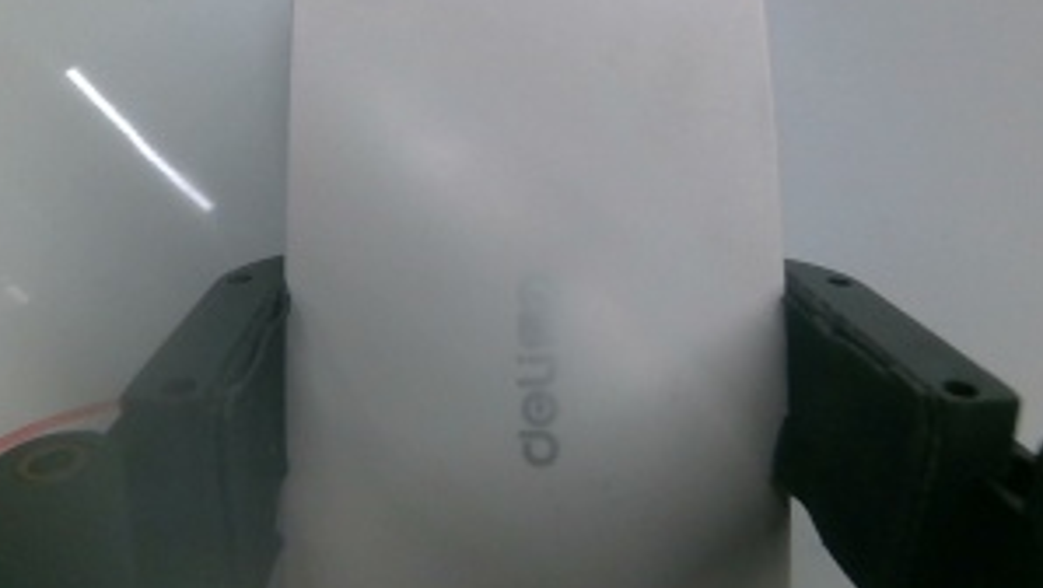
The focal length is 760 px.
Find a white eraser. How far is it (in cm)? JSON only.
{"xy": [537, 516], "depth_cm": 8.5}
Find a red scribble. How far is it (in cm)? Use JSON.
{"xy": [89, 411], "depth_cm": 12.4}
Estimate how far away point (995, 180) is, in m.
0.130
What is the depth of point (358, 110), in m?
0.092
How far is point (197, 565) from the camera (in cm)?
7.1
